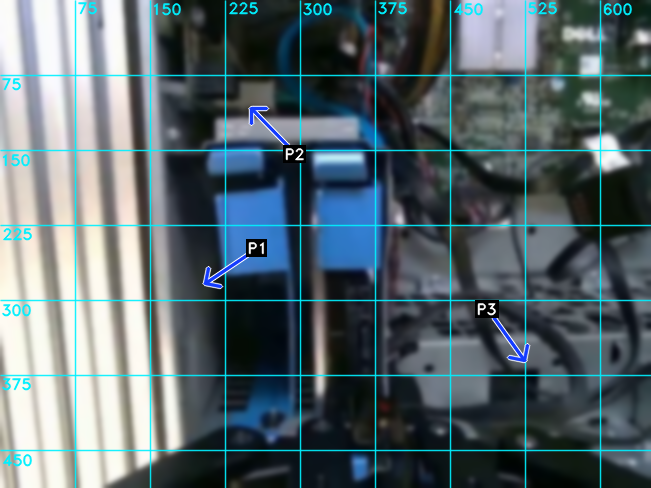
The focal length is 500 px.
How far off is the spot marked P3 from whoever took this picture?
22.9 cm
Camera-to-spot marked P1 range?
21.2 cm
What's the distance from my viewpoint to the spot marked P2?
20.2 cm
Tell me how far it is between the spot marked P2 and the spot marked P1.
7.5 cm
